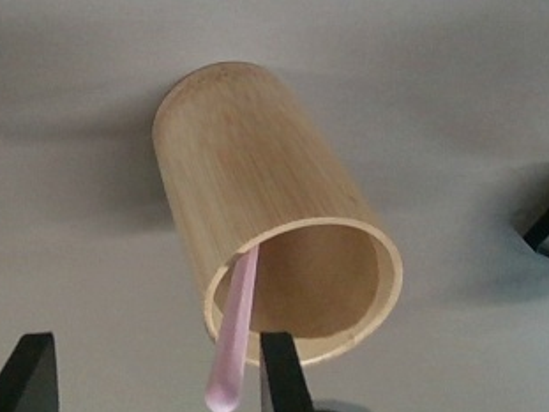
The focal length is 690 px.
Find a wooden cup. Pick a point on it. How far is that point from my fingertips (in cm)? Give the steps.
Where the fingertips would meet: at (158, 363), depth: about 16.4 cm
Wooden cup: at (253, 174), depth: about 26.6 cm
Forward = object depth - fingertip depth = 26.6 - 16.4 = 10.2 cm
Right of the fingertips: about 3.0 cm
Down from the fingertips: about -3.6 cm
Distance = sqrt(forward^2 + right^2 + down^2) = sqrt(10.2^2 + 3.0^2 + (-3.6)^2) = 11.2 cm
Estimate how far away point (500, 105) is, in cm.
39.9
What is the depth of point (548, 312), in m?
0.52
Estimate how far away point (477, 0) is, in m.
0.36
